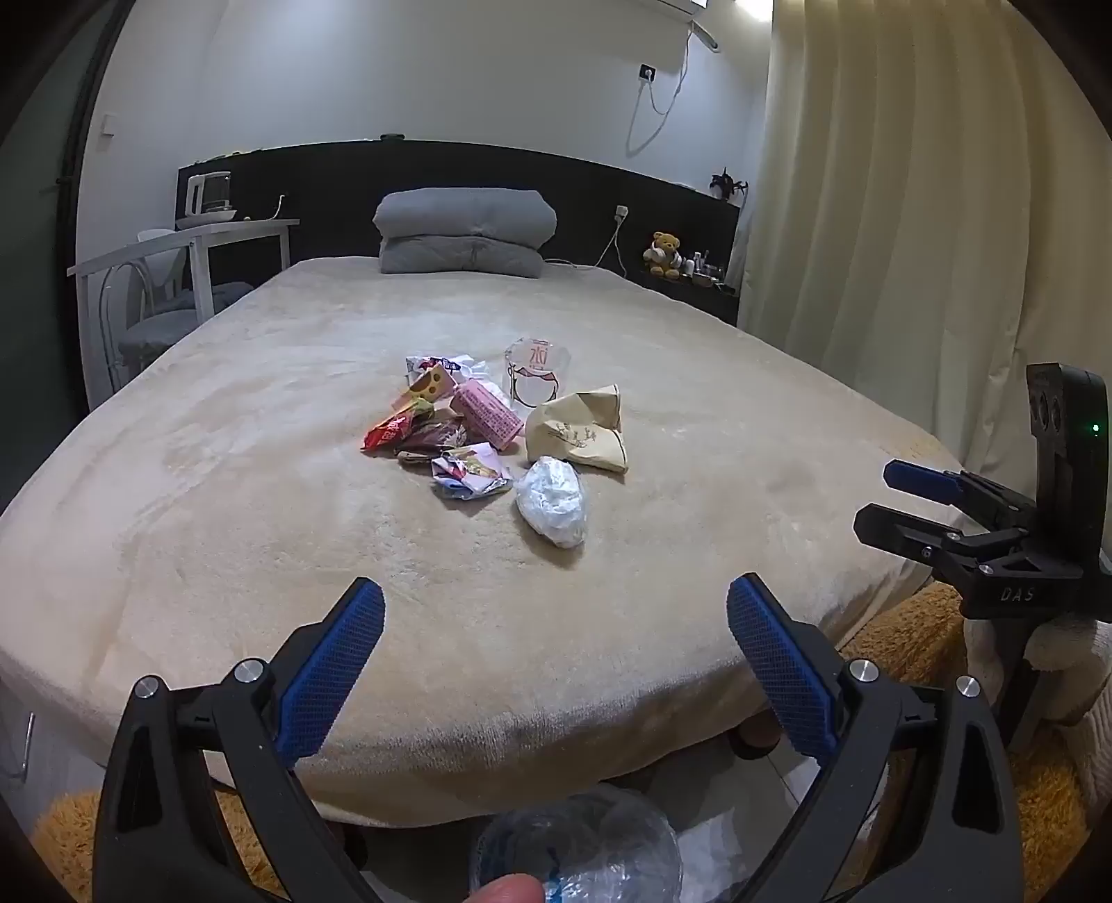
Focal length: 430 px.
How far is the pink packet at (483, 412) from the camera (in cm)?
36.8
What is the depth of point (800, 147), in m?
1.389
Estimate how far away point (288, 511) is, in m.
0.247
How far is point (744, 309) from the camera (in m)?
2.007
